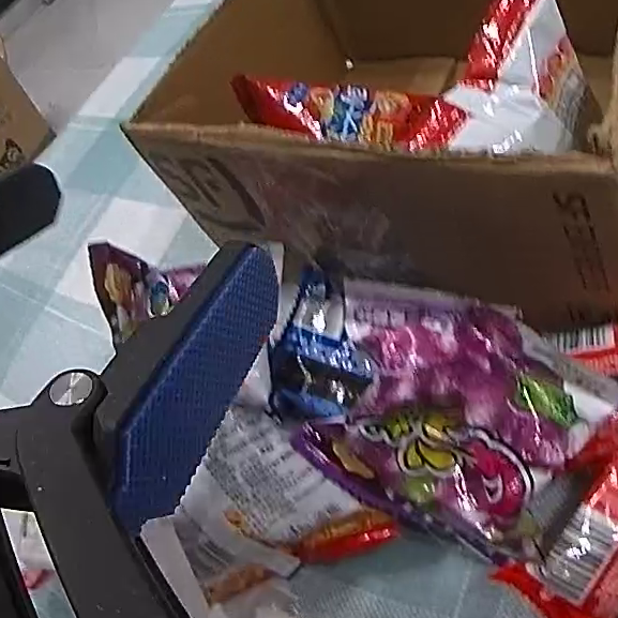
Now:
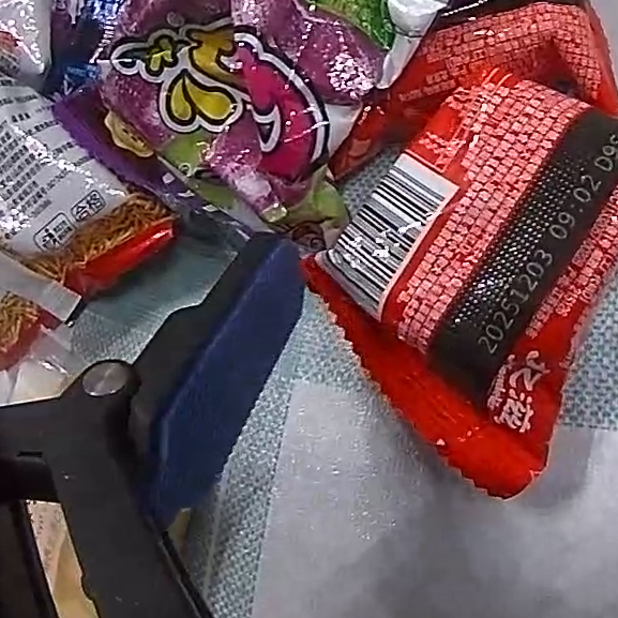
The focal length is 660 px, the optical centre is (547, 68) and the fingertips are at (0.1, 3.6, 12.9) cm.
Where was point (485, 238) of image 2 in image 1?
out of view
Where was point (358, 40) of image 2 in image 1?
[553, 428]
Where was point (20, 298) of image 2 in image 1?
[255, 564]
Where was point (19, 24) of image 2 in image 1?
[254, 374]
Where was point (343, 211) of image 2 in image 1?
[538, 532]
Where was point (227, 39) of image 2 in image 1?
[453, 421]
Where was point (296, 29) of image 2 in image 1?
[509, 423]
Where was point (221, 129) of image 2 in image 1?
[445, 475]
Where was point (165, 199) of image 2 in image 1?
[387, 508]
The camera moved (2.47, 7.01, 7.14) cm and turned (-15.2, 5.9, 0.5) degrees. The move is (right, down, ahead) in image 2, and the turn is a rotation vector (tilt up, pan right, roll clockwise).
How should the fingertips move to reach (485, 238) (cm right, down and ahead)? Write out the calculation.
Match in image 1: out of view, so can't triangulate
Depth: about 12.4 cm
Right of the camera = (x - centre x) * depth / focal length = (485 - 547) * 12.4 / 660 = -1.2 cm
Down from the camera = (y - centre y) * depth / focal length = (238 - 68) * 12.4 / 660 = 3.2 cm
From the fingertips = (right, down, depth) - fingertips = (-1.2, 3.2, 12.4) - (0.1, 3.6, 12.9) = (-1.3, -0.4, -0.5) cm
Would the fingertips close on that exact spot? yes
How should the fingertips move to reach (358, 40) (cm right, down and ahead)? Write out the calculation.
Match in image 1: (553, 428)
Lens distortion: too large to triangulate
Depth: about 14.6 cm
Right of the camera = (x - centre x) * depth / focal length = (358 - 547) * 14.6 / 660 = -4.2 cm
Down from the camera = (y - centre y) * depth / focal length = (40 - 68) * 14.6 / 660 = -0.6 cm
From the fingertips = (right, down, depth) - fingertips = (-4.2, -0.6, 14.6) - (0.1, 3.6, 12.9) = (-4.3, -4.2, 1.7) cm
Would the fingertips close on that exact spot? no
